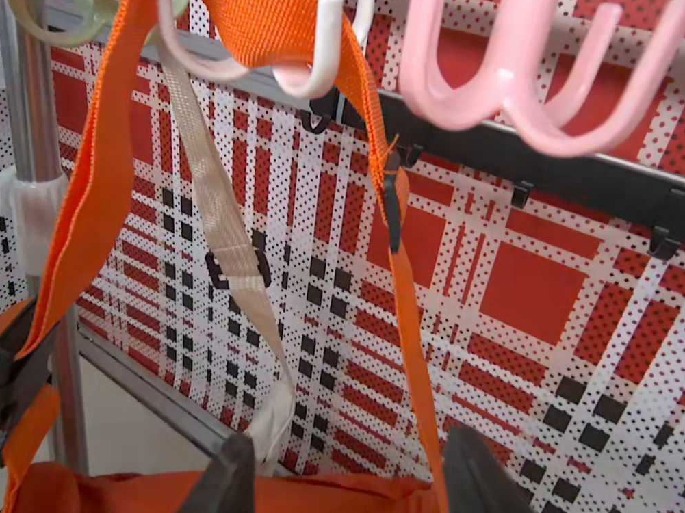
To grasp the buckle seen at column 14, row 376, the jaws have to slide left.
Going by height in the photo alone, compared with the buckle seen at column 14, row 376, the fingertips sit lower.
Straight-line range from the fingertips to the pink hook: 8.7 centimeters.
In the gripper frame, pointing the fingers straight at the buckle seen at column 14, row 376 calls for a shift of 12.9 centimeters left and 4.5 centimeters down.
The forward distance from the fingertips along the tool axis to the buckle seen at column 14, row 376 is 6.8 centimeters.
